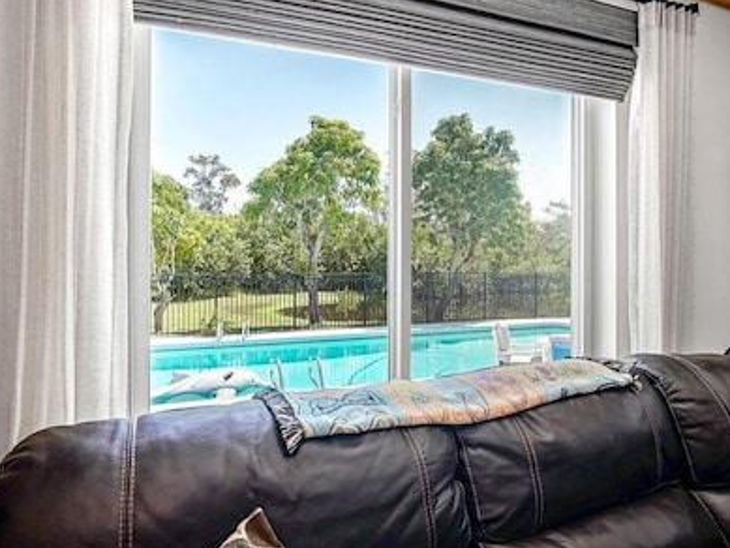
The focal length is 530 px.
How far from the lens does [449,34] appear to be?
2.02 meters

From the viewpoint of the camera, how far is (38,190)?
1.45 m

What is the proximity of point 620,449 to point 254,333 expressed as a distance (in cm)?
125

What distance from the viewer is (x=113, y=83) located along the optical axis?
1.52 meters

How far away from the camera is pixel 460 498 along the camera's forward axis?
4.03 ft

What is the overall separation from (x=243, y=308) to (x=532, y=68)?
5.04 ft

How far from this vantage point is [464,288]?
2305 mm

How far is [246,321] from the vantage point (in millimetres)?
1960

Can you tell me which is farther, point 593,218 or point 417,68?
point 593,218

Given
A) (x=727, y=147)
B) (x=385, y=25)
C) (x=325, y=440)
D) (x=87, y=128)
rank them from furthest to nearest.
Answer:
(x=727, y=147), (x=385, y=25), (x=87, y=128), (x=325, y=440)

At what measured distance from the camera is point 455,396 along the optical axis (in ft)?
4.49

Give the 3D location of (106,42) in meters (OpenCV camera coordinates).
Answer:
(-0.74, -0.66, 1.51)

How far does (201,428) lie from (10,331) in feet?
2.38

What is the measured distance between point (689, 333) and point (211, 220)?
7.30 ft

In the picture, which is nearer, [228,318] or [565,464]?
[565,464]

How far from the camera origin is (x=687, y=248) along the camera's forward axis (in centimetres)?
248

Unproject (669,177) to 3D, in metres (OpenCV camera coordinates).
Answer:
(1.39, -0.44, 2.43)

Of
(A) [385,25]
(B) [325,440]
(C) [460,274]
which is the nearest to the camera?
(B) [325,440]

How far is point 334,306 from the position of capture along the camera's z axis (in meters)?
2.08

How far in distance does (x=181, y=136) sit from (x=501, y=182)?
1375 mm

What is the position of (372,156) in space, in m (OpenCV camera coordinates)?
(0.03, -0.47, 2.13)

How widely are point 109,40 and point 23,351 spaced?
0.90m

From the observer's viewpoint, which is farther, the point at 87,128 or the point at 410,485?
the point at 87,128
